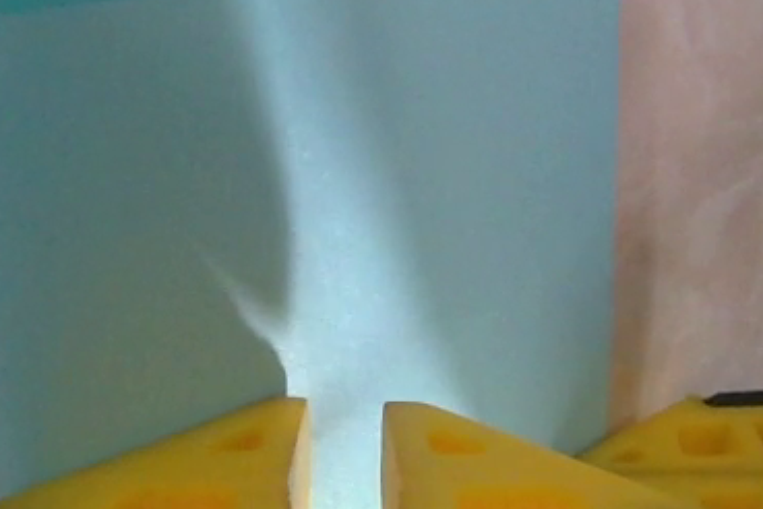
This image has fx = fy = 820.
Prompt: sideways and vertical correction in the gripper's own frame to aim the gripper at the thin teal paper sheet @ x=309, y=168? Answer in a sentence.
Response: Move the gripper 0.4 centimeters to the left and 3.0 centimeters up.

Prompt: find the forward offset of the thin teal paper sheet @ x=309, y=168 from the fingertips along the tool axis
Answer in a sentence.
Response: For the fingertips to be even with the thin teal paper sheet @ x=309, y=168, the arm must advance 1.1 centimeters.

